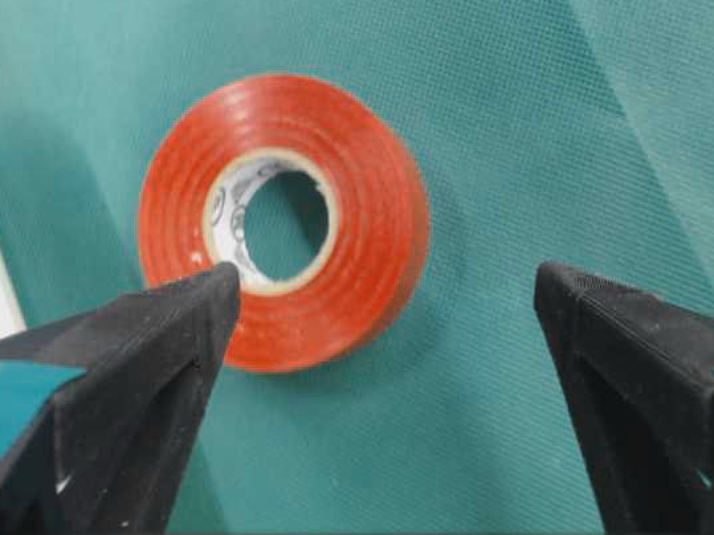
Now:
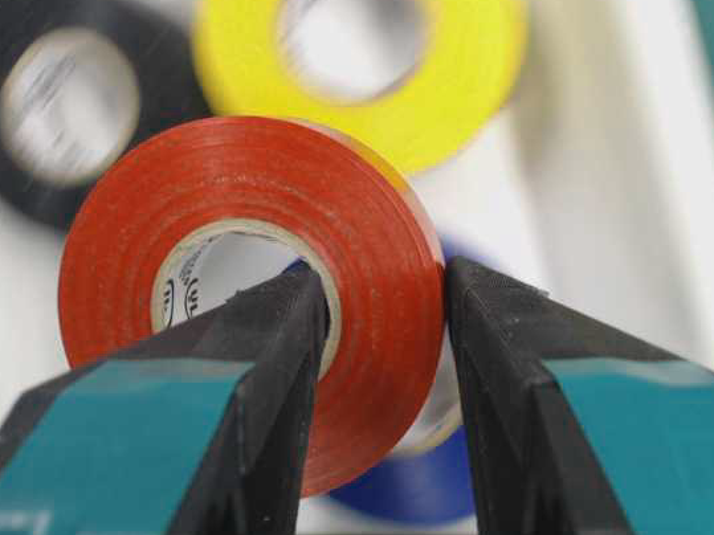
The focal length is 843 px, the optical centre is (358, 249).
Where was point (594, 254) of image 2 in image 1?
out of view
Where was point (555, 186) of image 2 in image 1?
out of view
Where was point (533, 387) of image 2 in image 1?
on the gripper
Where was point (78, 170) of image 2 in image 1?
out of view
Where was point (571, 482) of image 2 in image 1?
on the gripper
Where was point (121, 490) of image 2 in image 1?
on the gripper
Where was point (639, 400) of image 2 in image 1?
on the gripper
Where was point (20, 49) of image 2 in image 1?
out of view
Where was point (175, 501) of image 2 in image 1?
on the gripper
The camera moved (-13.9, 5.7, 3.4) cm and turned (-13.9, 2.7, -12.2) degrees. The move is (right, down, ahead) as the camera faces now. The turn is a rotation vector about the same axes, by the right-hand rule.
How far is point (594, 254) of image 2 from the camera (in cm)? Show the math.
In image 1: out of view, so can't triangulate
Depth ≈ 20.6 cm
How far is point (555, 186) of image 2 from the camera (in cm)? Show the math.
In image 1: out of view, so can't triangulate
Depth ≈ 20.7 cm
